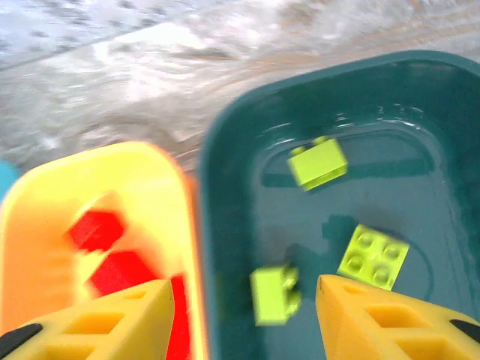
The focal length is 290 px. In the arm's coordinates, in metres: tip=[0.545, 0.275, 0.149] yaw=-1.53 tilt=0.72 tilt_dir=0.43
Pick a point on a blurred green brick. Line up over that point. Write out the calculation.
Blurred green brick: pixel (276, 295)
Spot straight below the gripper: (299, 264)
Error right in the image ≈ -0.011 m
Error up in the image ≈ -0.017 m
Image right, in the arm's axes = (cos(yaw), sin(yaw)) = (cos(-1.53), sin(-1.53)) = (0.041, -0.999)
Image up, in the arm's axes = (-sin(yaw), cos(yaw)) = (0.999, 0.041)
Move = error right × image right + error up × image up = -0.011 × (0.041, -0.999) + (-0.017) × (0.999, 0.041) = (-0.017, 0.010) m
Target = tip + move = (0.545, 0.275) + (-0.017, 0.010) = (0.528, 0.285) m
Distance to move = √((-0.017)² + 0.010²) = 0.01972 m
Lined up to begin with (within 0.02 m)? 0.01972 < 0.02, so yes
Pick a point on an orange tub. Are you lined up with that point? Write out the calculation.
Orange tub: pixel (142, 180)
Spot straight below the gripper: (299, 264)
Error right in the image ≈ -0.127 m
Error up in the image ≈ 0.071 m
Image right, in the arm's axes = (cos(yaw), sin(yaw)) = (cos(-1.53), sin(-1.53)) = (0.041, -0.999)
Image up, in the arm's axes = (-sin(yaw), cos(yaw)) = (0.999, 0.041)
Move = error right × image right + error up × image up = -0.127 × (0.041, -0.999) + 0.071 × (0.999, 0.041) = (0.066, 0.130) m
Target = tip + move = (0.545, 0.275) + (0.066, 0.130) = (0.611, 0.405) m
Distance to move = √(0.066² + 0.130²) = 0.146 m
Lined up (within 0.02 m)? 0.146 ≥ 0.02, so no
